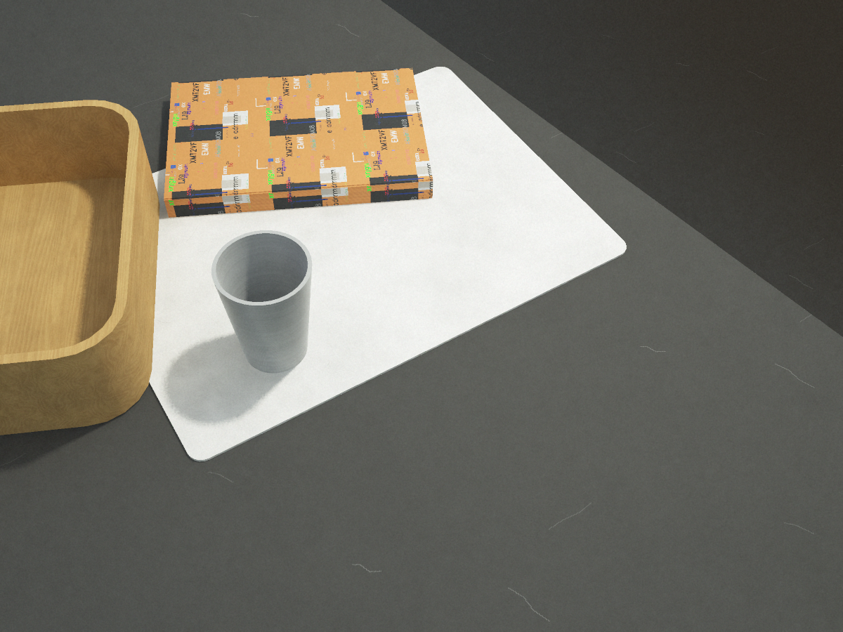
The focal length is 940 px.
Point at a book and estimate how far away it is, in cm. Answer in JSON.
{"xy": [295, 142], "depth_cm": 83.7}
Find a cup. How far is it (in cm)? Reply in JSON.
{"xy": [263, 279], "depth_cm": 70.2}
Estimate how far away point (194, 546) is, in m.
0.625
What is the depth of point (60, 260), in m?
0.772
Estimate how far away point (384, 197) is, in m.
0.820
